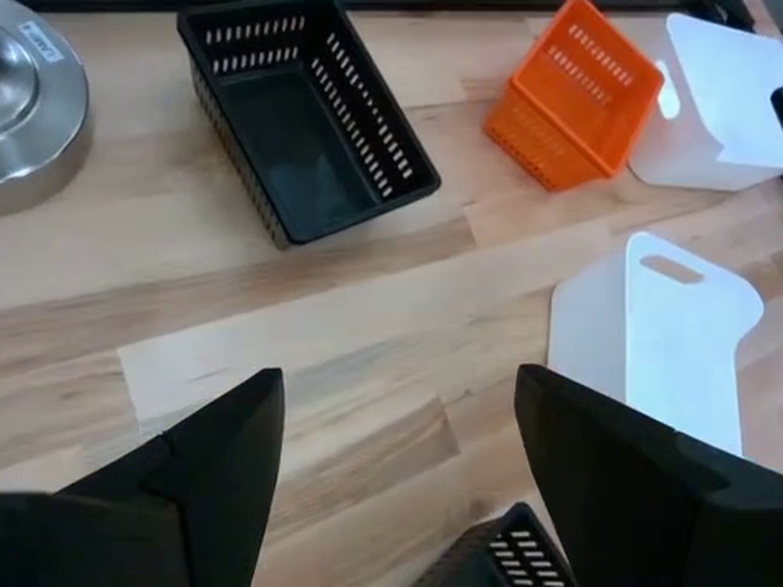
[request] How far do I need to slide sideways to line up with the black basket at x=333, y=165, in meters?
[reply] 0.024 meters left
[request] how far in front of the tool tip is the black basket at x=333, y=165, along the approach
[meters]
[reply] roughly 0.295 meters
